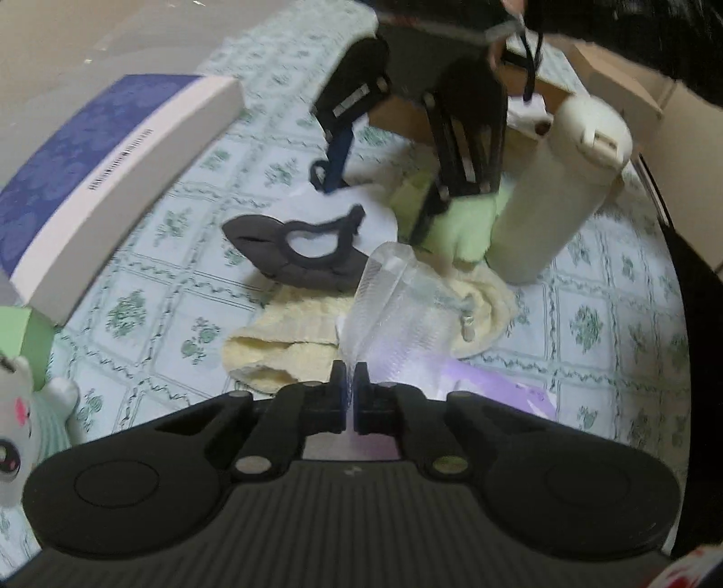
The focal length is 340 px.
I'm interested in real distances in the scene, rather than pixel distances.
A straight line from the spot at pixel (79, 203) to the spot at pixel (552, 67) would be 101.9 cm long.
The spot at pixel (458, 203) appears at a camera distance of 31.6 cm.
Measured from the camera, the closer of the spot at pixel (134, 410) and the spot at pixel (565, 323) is the spot at pixel (134, 410).
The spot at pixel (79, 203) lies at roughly 24.5 cm from the camera.
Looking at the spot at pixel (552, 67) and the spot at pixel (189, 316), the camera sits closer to the spot at pixel (189, 316).
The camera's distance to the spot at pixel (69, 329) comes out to 24.5 cm.
